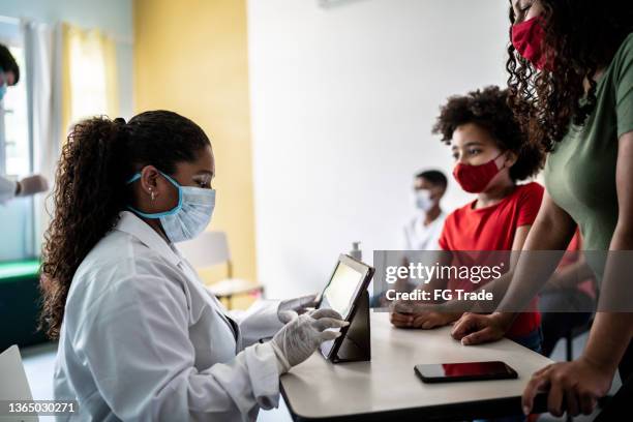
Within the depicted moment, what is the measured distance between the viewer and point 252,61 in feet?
13.9

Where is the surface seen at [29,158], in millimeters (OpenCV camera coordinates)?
(-2500, -455, 4523)

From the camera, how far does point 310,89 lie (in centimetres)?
378

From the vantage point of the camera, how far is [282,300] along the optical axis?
5.34 feet

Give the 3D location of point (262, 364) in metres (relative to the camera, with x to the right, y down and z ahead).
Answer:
(-0.11, 0.32, 1.08)

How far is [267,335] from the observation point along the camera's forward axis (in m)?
1.57

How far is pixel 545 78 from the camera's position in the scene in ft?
3.99

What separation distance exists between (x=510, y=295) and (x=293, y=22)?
3082 mm

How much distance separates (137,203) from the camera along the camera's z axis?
50.9 inches

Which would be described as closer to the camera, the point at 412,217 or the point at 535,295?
the point at 535,295

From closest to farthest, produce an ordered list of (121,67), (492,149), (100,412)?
(100,412), (492,149), (121,67)

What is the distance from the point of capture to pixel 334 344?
1.18m

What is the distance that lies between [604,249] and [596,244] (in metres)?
0.02

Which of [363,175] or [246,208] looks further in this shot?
[246,208]

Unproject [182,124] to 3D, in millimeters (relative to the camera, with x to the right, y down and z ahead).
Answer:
(-334, -215, 1294)

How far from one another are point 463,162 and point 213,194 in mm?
935

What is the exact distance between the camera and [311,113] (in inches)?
149

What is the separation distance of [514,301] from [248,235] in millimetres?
3218

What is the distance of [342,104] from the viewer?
3572 millimetres

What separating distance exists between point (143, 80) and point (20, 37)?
1117mm

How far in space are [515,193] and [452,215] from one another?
0.25 meters

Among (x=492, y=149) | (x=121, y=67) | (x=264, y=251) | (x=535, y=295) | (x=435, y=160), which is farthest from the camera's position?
(x=121, y=67)
